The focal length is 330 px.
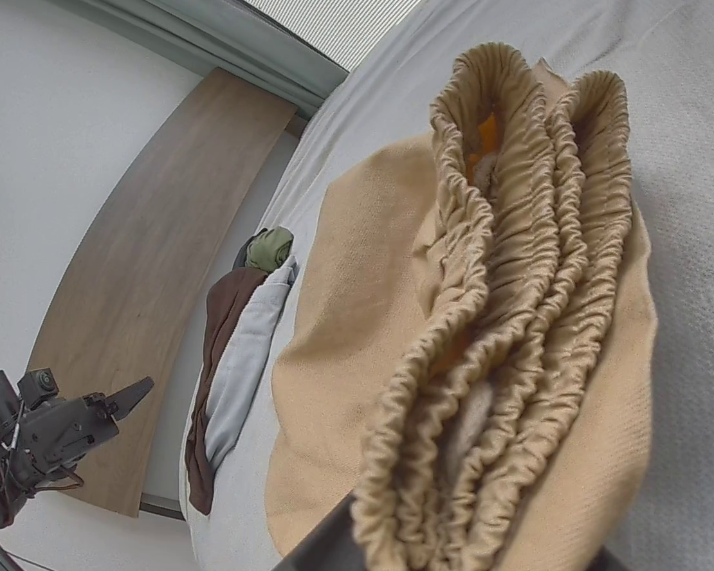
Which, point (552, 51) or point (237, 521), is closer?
point (552, 51)

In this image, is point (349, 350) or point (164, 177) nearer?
point (349, 350)

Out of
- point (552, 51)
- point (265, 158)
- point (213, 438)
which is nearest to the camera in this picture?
point (552, 51)

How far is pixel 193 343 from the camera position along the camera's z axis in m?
0.95

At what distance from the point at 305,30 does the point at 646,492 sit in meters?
1.52

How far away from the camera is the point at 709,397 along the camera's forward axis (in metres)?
0.05

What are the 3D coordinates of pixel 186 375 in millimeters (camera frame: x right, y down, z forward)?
(-489, 246, 918)

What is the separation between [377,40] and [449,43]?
99.9 cm

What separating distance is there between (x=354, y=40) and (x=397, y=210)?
4.279 feet

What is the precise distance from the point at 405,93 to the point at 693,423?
0.42 m

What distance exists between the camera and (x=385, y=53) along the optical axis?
0.69m

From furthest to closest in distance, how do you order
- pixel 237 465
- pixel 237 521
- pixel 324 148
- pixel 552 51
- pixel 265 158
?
pixel 265 158 > pixel 324 148 > pixel 237 465 > pixel 237 521 > pixel 552 51

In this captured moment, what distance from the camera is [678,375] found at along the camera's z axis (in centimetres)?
5.8

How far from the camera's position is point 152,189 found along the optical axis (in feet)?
3.31

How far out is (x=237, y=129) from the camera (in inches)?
47.39

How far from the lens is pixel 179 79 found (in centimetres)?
121.5

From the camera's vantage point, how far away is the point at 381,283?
0.578 ft

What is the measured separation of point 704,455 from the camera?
0.148 ft

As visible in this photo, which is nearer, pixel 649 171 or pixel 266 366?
pixel 649 171

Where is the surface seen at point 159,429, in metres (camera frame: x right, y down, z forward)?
(-0.556, 0.379, 0.844)

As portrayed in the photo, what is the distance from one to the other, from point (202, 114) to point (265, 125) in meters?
0.25

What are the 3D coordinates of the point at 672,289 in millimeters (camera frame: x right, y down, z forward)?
(87, 1, 66)

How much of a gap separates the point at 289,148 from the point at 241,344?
104.9 centimetres
